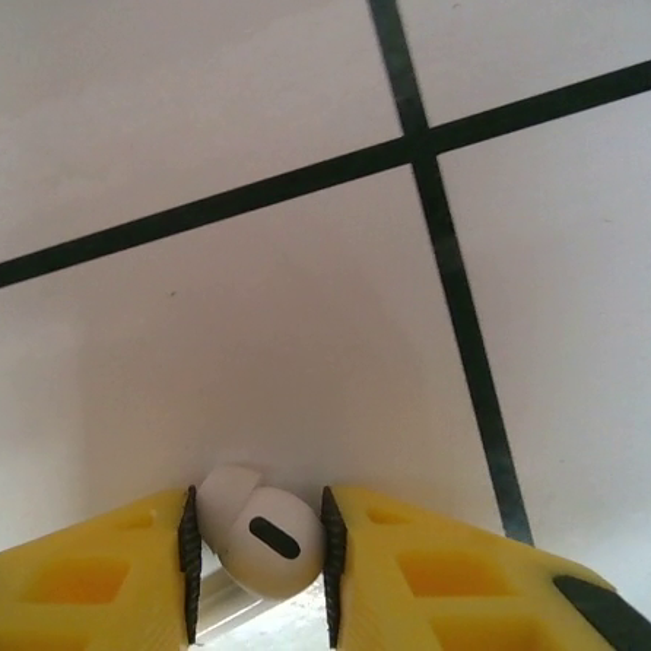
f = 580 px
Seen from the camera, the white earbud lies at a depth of 0.084 meters.
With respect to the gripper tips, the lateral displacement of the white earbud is 0.002 meters right.
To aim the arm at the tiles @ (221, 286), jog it 0.006 meters left and 0.035 meters up.
